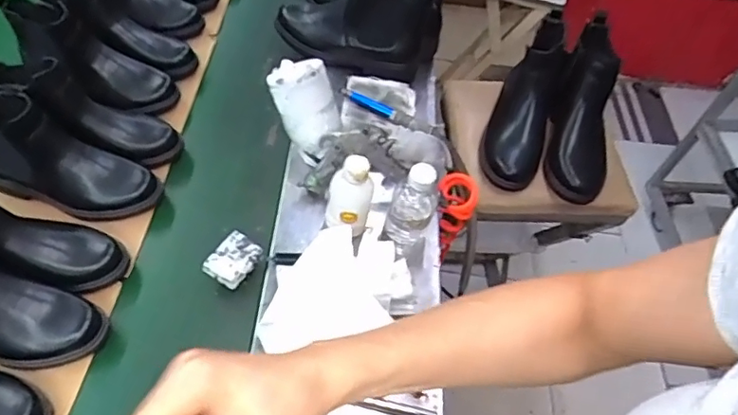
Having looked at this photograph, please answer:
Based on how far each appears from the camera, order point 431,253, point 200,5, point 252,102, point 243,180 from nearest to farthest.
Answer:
point 431,253 → point 243,180 → point 252,102 → point 200,5

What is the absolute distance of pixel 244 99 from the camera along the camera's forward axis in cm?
95.1

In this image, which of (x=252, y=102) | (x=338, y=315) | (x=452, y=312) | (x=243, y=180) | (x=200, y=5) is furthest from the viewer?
(x=200, y=5)

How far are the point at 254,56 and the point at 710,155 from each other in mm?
1436

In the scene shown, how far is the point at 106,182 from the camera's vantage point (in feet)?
2.520

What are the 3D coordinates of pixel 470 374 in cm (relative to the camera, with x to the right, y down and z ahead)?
(6.6, 10.9, 36.7)

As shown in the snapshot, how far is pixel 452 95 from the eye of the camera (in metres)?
1.043

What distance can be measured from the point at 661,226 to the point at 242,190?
5.199 ft

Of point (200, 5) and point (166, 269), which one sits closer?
point (166, 269)

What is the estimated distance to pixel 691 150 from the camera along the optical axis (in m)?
1.706

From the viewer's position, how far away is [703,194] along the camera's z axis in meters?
1.884

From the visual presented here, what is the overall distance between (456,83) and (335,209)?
449 mm

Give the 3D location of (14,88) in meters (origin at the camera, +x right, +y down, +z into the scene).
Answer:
(-0.491, -0.164, 0.704)

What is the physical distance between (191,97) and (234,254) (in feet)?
1.217

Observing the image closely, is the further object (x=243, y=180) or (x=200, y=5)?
(x=200, y=5)

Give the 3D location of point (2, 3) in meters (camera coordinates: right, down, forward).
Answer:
(-0.572, -0.319, 0.785)

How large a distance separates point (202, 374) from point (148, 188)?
0.554 metres

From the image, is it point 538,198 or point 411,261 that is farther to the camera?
point 538,198

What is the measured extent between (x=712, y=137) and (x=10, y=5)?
5.873 ft

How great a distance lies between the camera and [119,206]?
0.762m

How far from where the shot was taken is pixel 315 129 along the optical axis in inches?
30.18

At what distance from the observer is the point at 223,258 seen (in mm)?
696

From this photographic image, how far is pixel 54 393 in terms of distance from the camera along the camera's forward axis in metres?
0.620
